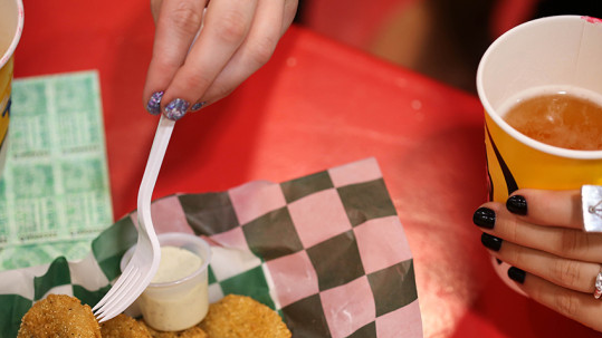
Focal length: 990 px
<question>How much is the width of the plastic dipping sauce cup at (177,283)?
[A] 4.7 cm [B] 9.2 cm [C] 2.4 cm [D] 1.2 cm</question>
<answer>A</answer>
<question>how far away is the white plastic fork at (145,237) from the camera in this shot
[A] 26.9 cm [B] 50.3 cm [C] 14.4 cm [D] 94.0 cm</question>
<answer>B</answer>
